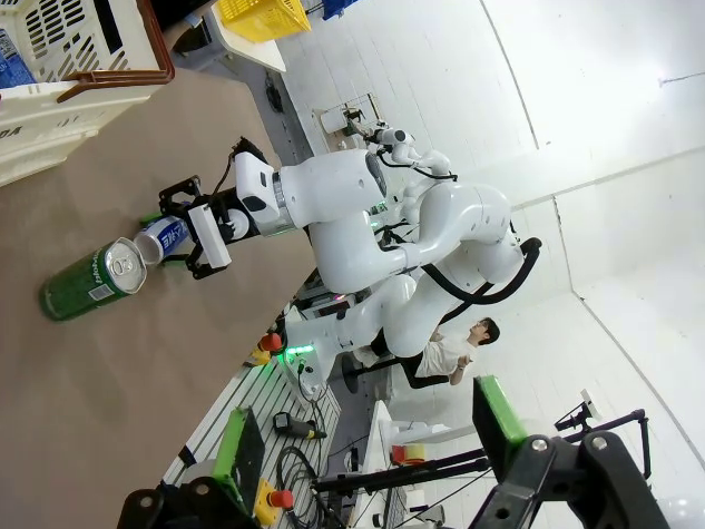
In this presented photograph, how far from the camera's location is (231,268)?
73.3cm

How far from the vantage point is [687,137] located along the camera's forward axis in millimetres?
3348

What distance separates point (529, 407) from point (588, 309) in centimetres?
156.8

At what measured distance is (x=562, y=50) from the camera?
3.516m

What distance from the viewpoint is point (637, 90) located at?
3.383 m

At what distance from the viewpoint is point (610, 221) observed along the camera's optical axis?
4.028 metres

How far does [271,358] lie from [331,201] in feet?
2.036

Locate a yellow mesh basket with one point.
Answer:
[264,13]

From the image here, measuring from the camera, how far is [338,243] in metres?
0.534

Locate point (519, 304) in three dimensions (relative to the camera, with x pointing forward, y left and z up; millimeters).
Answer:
(4724, -2091, -487)

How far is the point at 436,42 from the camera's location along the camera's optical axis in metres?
3.860

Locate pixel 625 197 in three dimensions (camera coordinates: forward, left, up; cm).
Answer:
(387.3, -314.2, 81.6)

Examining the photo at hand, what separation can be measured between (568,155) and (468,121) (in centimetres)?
119.1

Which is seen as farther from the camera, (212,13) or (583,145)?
(583,145)

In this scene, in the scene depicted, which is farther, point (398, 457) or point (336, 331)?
point (398, 457)

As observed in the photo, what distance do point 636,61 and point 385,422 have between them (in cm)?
455.7

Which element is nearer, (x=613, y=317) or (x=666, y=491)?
(x=666, y=491)

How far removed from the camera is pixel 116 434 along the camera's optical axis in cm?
38.0
